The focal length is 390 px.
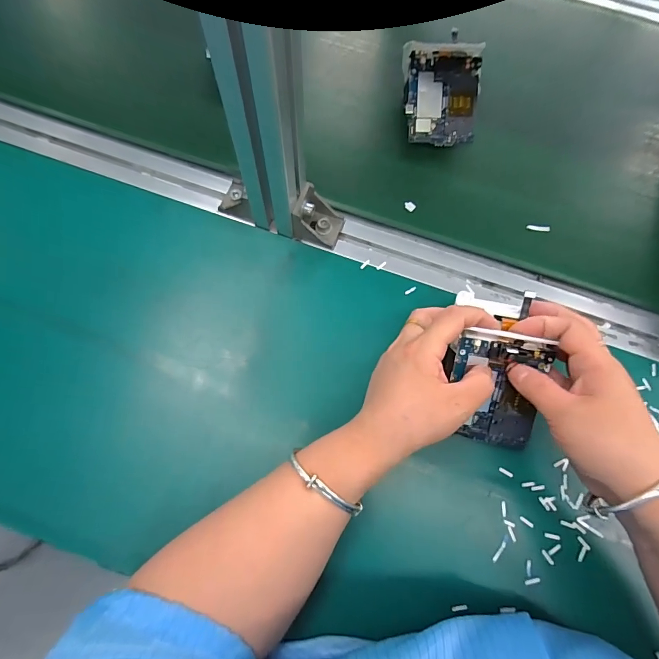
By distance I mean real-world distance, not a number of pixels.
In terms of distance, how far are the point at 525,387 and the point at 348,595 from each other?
199mm

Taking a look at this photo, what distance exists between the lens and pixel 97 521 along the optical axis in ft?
1.632

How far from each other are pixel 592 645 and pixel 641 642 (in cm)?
11.2

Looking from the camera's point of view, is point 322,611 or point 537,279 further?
point 537,279

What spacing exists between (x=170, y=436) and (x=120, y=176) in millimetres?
379

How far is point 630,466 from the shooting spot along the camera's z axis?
0.224m

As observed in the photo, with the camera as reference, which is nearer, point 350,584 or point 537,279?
point 350,584

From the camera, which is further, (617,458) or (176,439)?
(176,439)

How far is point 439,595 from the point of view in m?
0.290

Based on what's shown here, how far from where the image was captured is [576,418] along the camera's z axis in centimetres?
24.2

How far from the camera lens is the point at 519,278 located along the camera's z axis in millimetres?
366

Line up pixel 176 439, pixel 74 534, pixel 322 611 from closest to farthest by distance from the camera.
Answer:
pixel 322 611, pixel 74 534, pixel 176 439

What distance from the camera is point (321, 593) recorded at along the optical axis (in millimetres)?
280

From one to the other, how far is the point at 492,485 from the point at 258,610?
0.197 m

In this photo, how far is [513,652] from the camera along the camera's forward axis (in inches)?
8.00

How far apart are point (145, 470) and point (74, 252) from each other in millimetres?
316

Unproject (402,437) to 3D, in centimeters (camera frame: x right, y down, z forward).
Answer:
(4.8, 7.1, 25.3)

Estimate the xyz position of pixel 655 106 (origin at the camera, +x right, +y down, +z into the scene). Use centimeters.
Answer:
(42.0, -28.8, 49.8)

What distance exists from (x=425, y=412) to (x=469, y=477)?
10.2 centimetres

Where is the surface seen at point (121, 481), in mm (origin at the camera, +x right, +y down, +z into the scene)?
(-288, 210, 533)

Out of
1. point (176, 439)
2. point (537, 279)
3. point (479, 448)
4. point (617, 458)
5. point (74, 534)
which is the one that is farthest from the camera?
point (176, 439)

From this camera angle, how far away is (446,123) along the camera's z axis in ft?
1.297

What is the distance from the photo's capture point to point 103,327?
1.665ft
